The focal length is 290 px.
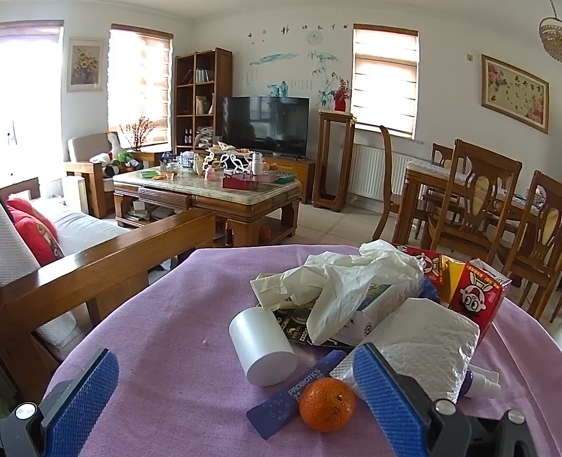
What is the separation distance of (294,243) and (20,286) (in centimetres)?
197.8

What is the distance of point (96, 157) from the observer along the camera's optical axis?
262.5cm

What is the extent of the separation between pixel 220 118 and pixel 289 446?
4236mm

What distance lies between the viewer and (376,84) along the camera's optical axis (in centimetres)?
324.4

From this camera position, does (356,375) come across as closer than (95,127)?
Yes

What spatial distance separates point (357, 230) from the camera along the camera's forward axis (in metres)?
2.775

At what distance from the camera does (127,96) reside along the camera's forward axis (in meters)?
3.301

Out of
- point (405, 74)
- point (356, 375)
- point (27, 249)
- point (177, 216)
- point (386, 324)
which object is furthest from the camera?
point (405, 74)

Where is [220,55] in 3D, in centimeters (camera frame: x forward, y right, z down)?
(365.9, -76.0, -254.5)

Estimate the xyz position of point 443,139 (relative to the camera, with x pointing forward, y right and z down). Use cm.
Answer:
(303.4, 198.6, -111.4)

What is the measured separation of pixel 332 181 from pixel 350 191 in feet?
0.918

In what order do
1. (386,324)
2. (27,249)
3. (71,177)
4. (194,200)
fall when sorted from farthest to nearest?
(71,177) > (194,200) > (27,249) > (386,324)

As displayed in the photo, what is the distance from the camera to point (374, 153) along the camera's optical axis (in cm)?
334.7

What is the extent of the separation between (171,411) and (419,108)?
148.61 inches

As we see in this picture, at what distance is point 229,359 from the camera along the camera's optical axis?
0.215 metres

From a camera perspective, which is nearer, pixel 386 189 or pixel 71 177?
pixel 386 189

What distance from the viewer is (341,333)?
8.77 inches

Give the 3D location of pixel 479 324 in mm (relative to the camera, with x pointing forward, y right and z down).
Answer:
(231, 203, 85)

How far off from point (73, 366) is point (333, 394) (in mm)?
196

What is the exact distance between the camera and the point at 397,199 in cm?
224.5

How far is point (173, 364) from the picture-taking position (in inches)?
7.83

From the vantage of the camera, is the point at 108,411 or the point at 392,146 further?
the point at 392,146

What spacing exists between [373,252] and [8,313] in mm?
733
